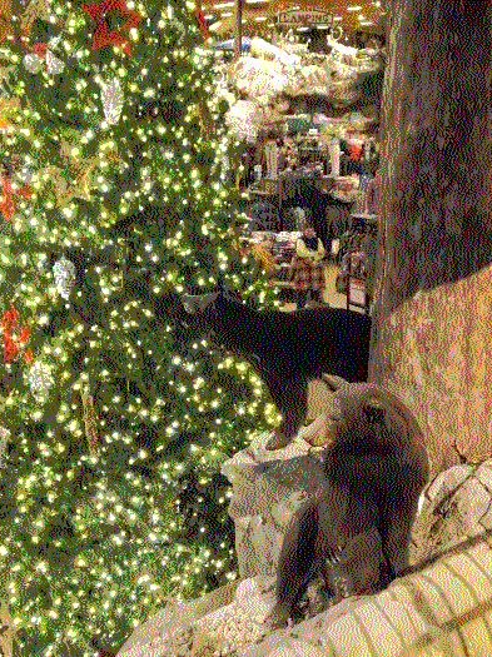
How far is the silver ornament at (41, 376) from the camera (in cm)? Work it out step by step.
Opposite edges: (40, 361), (40, 392)
Actual size ≈ 13.4 cm
Size in the image = 392 - 361 = 31 px
Focal length ≈ 720 px
Depth = focal length * actual size / size in the image = 720 * 13.4 / 31 = 311.2 cm
